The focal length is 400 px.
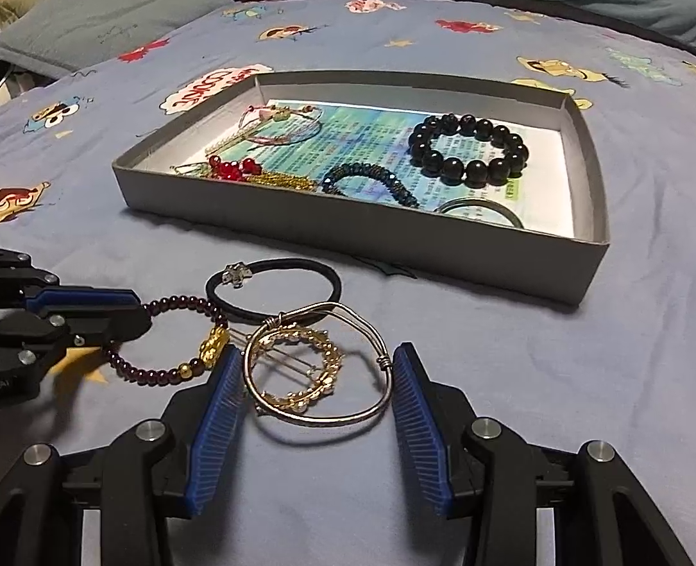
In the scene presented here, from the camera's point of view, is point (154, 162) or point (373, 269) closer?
point (373, 269)

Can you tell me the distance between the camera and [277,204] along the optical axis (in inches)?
7.28

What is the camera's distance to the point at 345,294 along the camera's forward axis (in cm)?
17.2

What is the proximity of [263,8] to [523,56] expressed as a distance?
0.690m

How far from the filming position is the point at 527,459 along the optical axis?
6.9 cm

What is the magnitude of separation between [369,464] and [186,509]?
6.7 cm

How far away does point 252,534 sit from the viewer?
0.336 ft

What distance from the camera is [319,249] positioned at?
19.4 cm

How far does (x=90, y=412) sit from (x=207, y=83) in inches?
16.71

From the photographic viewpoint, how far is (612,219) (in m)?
0.193

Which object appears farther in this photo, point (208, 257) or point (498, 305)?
point (208, 257)

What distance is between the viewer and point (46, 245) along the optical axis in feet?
0.725

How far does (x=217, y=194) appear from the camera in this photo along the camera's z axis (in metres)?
0.197

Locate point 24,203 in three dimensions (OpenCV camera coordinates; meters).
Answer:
(-0.301, -0.071, 0.273)

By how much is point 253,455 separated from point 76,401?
0.294ft

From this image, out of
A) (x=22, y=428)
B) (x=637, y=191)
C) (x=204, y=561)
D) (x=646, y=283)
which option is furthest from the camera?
(x=637, y=191)

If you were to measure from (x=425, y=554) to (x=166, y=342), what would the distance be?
0.133 metres

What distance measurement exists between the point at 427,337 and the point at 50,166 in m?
0.413

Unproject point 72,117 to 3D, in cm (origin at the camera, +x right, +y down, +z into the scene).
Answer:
(-38.0, -22.7, 41.5)

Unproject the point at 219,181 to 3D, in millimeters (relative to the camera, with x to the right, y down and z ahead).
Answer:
(-65, -52, 189)

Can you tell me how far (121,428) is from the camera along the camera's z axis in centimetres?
13.0

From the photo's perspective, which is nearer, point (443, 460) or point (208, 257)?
point (443, 460)

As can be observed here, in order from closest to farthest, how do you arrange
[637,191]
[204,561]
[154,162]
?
[204,561] → [637,191] → [154,162]
